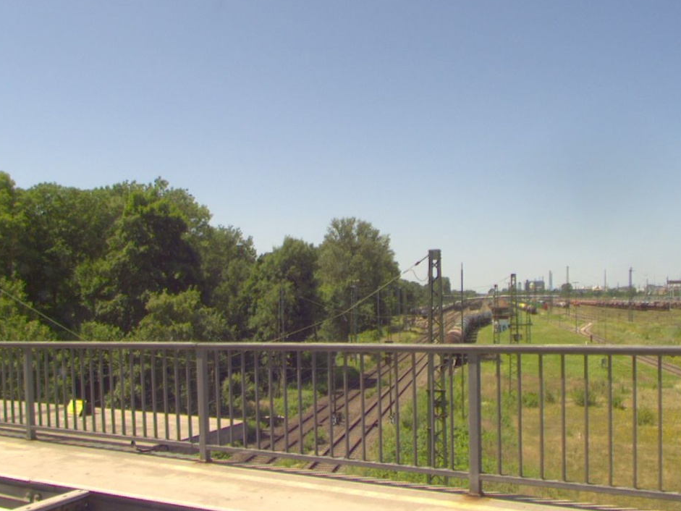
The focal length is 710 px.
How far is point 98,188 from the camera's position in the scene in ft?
259

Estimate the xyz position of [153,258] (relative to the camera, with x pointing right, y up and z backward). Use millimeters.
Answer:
(-18367, -293, -68373)

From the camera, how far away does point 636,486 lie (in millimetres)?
35935

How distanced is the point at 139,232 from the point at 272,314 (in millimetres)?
17413

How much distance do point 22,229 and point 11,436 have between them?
65.1 meters

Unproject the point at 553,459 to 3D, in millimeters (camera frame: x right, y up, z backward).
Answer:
(12551, -11683, -42478)

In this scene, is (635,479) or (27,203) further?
(27,203)

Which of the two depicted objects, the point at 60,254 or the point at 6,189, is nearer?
the point at 6,189

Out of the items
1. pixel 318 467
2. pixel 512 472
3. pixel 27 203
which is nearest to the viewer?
pixel 512 472

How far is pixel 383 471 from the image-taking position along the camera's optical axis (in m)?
38.3

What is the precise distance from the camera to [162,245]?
69.1 m

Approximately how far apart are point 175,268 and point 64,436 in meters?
62.9

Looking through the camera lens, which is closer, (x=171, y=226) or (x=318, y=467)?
(x=318, y=467)

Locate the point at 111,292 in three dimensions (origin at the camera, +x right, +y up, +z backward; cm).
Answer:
(-2180, -334, -6602)

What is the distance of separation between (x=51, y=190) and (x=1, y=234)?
14.0 meters

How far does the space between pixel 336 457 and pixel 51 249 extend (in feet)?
131

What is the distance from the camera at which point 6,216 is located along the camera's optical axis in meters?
58.0

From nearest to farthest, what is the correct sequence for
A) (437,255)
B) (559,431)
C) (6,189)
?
(437,255) < (559,431) < (6,189)

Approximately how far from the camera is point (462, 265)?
2126 inches

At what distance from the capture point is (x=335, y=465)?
140 ft

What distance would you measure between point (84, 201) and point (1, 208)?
11.0 m

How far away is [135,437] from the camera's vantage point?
7117mm

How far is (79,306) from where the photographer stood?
67.2m
